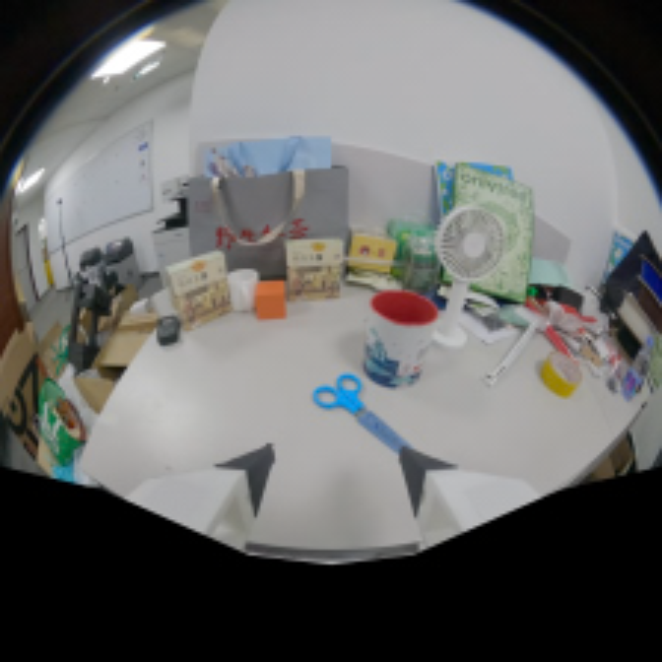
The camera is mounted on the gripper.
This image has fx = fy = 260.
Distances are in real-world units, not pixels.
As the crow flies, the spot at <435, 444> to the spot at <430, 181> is 22 inches.
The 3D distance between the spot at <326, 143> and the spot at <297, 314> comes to 14 inches.
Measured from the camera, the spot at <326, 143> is 16 inches away.
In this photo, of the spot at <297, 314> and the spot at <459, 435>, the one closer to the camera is the spot at <459, 435>.
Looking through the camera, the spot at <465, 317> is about 17 inches away.
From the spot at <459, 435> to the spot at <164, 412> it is 13 inches.
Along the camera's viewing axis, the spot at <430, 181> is 20 inches out.
